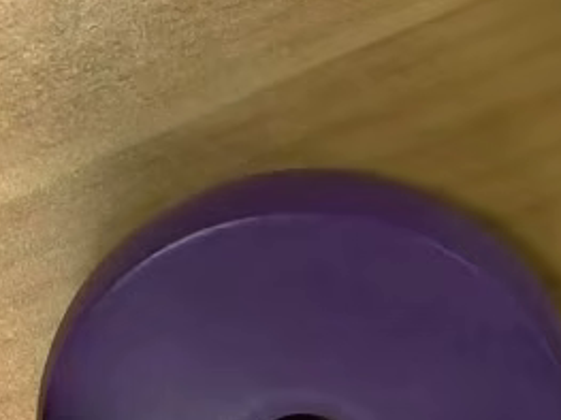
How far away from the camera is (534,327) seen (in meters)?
0.105

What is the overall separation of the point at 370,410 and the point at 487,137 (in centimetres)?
4.2

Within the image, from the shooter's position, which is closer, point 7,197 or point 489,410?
point 489,410

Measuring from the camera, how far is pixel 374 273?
0.104 m

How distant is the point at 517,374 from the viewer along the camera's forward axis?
0.345 ft

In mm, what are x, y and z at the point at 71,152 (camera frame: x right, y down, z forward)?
(-31, -9, 126)

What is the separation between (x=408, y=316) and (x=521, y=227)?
2.7 centimetres

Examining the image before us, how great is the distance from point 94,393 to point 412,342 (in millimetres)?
42

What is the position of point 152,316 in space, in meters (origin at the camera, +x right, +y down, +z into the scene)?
(-0.016, 0.014, 0.109)

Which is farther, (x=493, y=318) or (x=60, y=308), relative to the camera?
(x=60, y=308)

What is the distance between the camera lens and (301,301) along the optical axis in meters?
0.106

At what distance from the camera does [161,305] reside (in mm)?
108

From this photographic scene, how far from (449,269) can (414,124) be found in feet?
0.082

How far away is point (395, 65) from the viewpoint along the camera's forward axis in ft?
0.386

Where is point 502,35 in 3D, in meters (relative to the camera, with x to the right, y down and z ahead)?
(0.031, -0.024, 0.115)

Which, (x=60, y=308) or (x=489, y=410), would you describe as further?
(x=60, y=308)

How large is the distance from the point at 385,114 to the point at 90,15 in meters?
0.045

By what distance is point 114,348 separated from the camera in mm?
110

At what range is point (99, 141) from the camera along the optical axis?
12.5cm

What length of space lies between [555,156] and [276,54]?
0.043 meters

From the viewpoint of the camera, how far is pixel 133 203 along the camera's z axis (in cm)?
12.7
